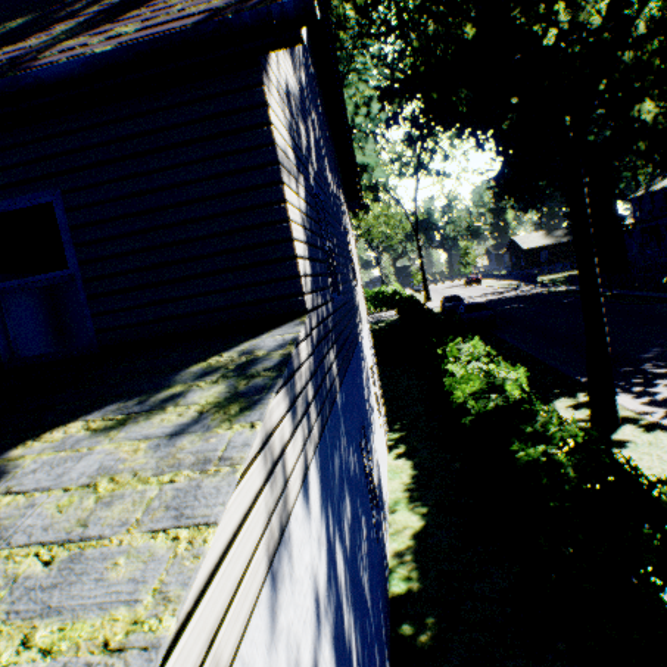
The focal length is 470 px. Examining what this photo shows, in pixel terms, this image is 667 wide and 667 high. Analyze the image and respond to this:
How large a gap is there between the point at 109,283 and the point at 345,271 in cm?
525

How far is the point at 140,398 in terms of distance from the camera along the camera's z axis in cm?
310

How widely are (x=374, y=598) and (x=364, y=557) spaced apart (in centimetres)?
67

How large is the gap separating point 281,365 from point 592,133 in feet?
158

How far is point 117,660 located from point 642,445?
38.1 ft

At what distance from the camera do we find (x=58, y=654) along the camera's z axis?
4.25 ft

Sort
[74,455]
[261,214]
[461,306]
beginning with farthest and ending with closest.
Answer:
[461,306] → [261,214] → [74,455]

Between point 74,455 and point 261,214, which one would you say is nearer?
point 74,455

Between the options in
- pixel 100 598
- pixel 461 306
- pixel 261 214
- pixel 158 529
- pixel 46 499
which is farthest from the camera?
pixel 461 306

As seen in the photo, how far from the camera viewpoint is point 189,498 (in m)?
1.89

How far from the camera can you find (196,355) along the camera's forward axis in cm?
377

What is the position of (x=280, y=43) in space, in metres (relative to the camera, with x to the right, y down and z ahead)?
(-0.44, -2.39, 3.91)

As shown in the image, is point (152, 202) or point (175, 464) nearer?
point (175, 464)

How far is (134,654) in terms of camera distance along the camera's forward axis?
4.09 feet

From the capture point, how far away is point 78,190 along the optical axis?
14.3 feet

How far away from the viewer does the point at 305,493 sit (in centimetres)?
305

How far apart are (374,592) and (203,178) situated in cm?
490

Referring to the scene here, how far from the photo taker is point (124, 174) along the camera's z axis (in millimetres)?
4298

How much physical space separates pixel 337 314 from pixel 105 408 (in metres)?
3.97

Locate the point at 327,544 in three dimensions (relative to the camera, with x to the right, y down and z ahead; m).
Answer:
(-0.05, 1.55, 3.45)

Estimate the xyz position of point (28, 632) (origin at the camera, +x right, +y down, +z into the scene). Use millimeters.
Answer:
(-913, 895, 1391)

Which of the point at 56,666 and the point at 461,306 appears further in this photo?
the point at 461,306

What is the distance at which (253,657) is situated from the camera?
5.94 feet
